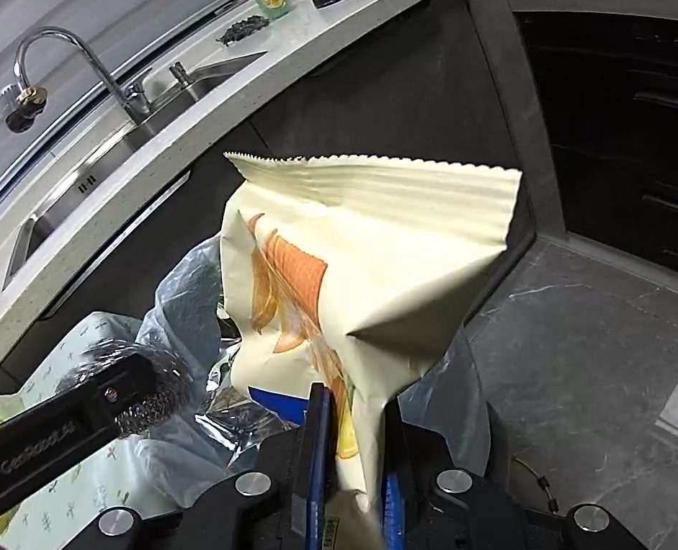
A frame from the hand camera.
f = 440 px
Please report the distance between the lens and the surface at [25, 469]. Around 0.092 m.
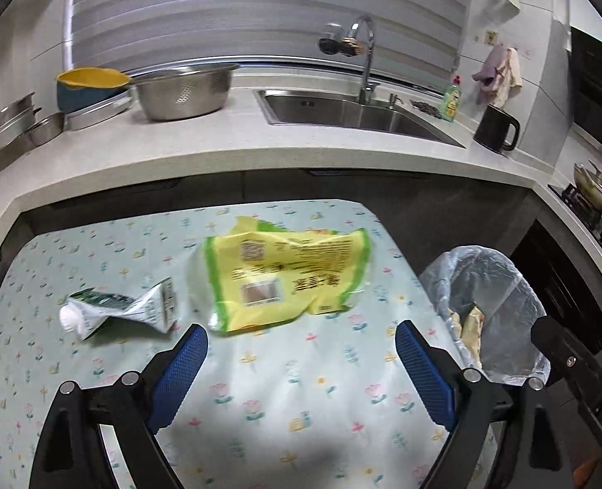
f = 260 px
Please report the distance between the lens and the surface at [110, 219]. Around 0.368 m.
